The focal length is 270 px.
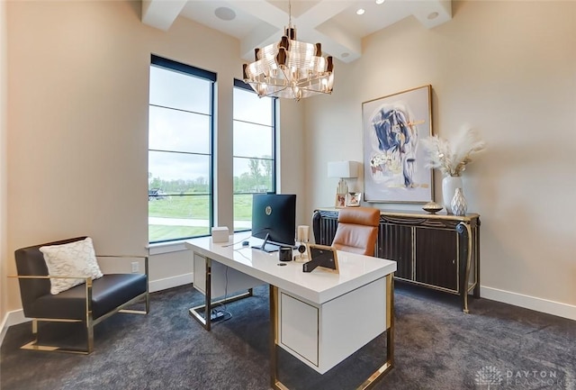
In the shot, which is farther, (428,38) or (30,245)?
(428,38)

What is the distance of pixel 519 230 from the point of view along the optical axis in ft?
9.54

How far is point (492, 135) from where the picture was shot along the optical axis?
10.0 feet

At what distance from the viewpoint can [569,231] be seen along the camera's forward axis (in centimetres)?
263

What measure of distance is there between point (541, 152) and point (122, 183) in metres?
4.56

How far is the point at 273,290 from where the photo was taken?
1.77 metres

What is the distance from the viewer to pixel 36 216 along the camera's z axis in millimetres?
2691

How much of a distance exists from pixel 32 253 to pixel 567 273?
16.2 feet

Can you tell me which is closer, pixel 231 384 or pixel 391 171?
pixel 231 384

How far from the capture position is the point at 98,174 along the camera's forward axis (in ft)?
10.00

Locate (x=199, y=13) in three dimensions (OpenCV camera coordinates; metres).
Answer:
(-1.18, -2.41, 3.62)

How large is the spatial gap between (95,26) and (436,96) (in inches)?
162

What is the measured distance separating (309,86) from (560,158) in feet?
8.40

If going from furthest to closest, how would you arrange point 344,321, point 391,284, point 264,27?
point 264,27 > point 391,284 > point 344,321

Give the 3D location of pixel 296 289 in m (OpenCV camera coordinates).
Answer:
(0.05, 0.54, 1.54)

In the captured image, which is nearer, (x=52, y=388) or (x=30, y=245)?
(x=52, y=388)

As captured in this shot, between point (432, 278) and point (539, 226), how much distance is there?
3.85 feet

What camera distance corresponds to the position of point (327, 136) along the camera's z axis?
15.7ft

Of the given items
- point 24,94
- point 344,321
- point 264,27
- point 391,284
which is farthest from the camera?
point 264,27

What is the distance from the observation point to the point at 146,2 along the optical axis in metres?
3.17

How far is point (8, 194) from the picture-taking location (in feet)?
8.34

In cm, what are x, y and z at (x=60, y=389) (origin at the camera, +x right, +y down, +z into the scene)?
(-147, 125, 175)

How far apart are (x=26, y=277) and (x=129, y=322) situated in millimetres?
917
